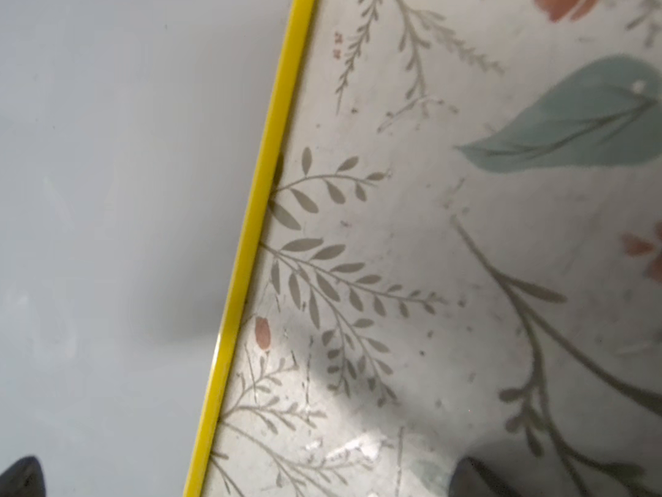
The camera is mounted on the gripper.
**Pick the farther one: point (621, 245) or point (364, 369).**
point (364, 369)

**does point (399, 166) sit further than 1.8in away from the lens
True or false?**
true

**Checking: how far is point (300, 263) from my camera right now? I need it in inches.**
4.7in

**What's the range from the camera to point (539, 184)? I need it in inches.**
3.7in

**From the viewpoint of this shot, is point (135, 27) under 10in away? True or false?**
true

